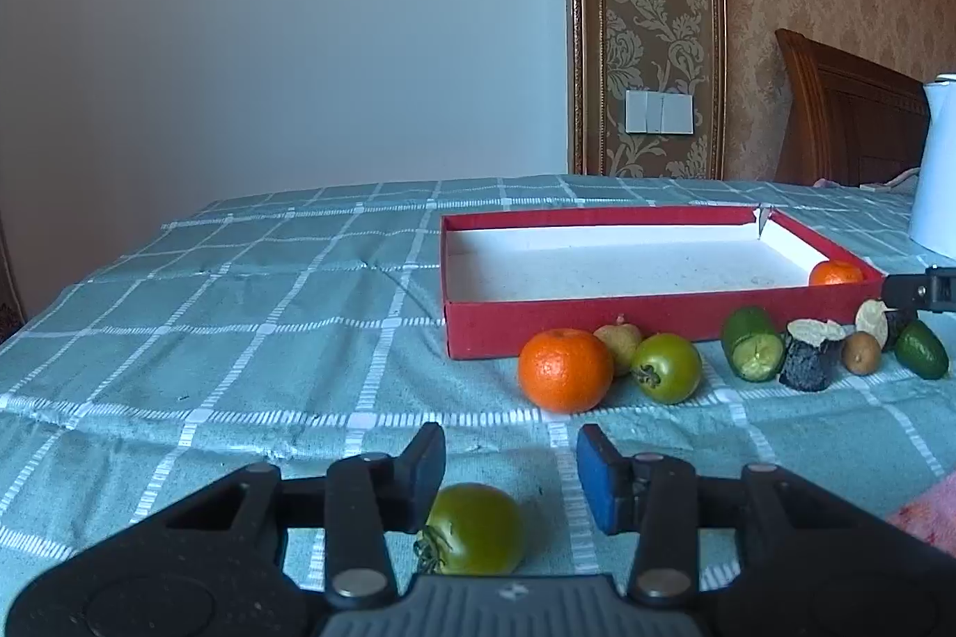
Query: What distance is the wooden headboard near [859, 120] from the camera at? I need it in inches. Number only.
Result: 46.6
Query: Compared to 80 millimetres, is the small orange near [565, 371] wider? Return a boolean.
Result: false
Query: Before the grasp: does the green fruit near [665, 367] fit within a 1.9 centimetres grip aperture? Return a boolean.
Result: false
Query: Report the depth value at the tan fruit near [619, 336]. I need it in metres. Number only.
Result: 0.258
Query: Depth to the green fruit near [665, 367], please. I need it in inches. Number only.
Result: 9.2
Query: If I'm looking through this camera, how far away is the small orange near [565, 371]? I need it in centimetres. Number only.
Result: 22.4
